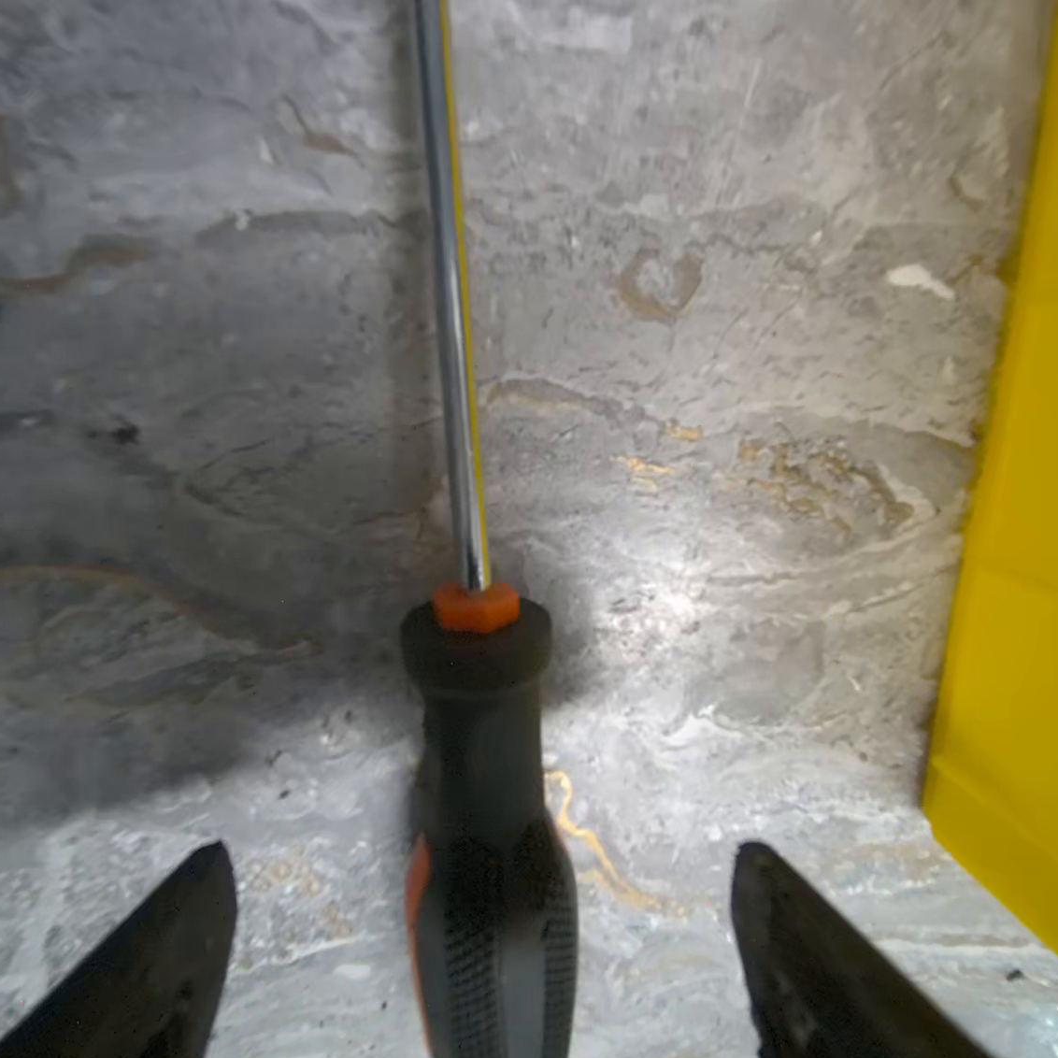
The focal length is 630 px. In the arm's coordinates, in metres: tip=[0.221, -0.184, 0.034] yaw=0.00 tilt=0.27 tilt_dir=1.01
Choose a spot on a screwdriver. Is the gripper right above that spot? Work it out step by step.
Screwdriver: pixel (486, 876)
Where the gripper would land: (480, 864)
Gap right in the image ≈ 0.001 m
Gap up in the image ≈ -0.002 m
Image right, in the arm's axes = (cos(yaw), sin(yaw)) = (cos(0.00), sin(0.00)) = (1.000, 0.000)
Image up, in the arm's axes = (-sin(yaw), cos(yaw)) = (0.000, 1.000)
Move = gap right × image right + gap up × image up = 0.001 × (1.000, 0.000) + (-0.002) × (0.000, 1.000) = (0.001, -0.002) m
Target = tip + move = (0.221, -0.184) + (0.001, -0.002) = (0.222, -0.186) m
Distance to move = √(0.001² + (-0.002)²) = 0.002 m
Lined up (within 0.02 m)? 0.002 < 0.02, so yes
